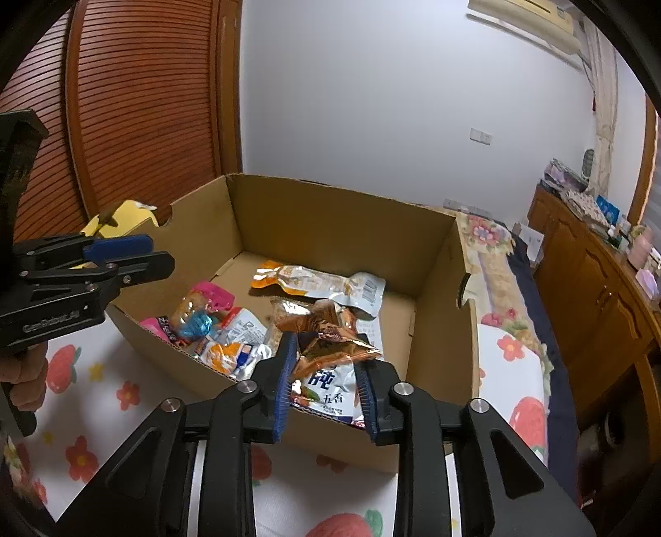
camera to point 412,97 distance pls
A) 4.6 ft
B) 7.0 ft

A) 4.6 ft

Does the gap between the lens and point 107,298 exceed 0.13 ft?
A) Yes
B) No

A) Yes

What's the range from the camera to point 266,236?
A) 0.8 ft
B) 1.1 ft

B) 1.1 ft

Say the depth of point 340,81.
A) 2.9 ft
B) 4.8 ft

B) 4.8 ft

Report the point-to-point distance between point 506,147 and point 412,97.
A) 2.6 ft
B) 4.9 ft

A) 2.6 ft

